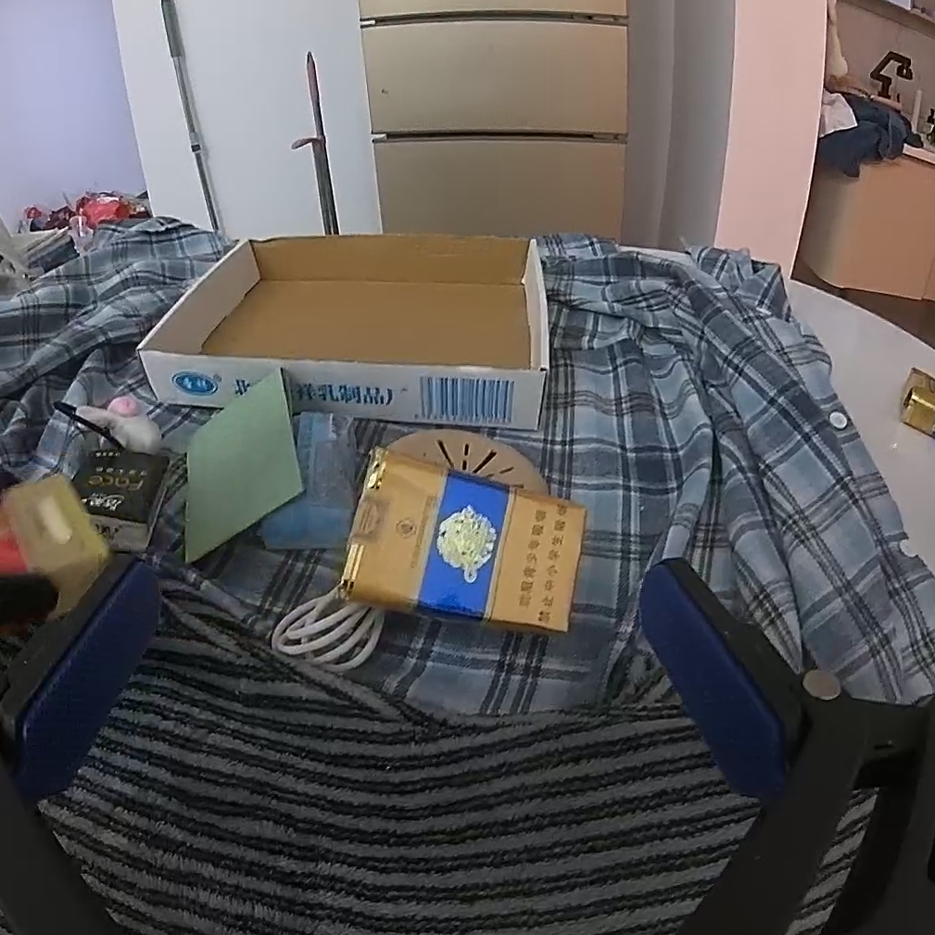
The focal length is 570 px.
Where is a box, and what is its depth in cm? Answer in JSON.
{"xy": [452, 544], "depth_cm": 19.9}
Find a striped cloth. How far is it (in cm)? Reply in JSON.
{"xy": [688, 406], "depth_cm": 29.6}
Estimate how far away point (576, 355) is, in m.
0.367
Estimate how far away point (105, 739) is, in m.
0.152
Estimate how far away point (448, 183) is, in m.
1.123
